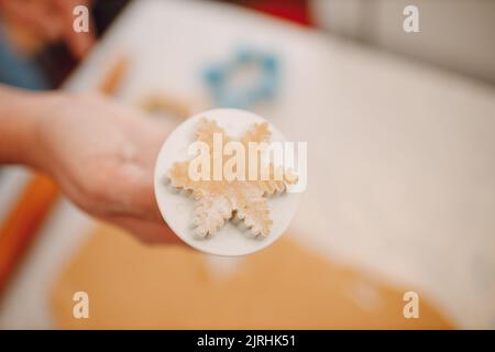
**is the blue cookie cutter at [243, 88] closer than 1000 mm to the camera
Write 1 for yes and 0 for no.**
1

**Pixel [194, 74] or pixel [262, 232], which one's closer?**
Pixel [262, 232].

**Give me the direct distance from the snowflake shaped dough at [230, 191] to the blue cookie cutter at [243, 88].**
Approximately 260 mm.

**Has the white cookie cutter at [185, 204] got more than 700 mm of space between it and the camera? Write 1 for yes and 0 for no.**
0

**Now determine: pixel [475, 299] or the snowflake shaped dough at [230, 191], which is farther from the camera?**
Pixel [475, 299].

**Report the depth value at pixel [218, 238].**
Approximately 370 mm.

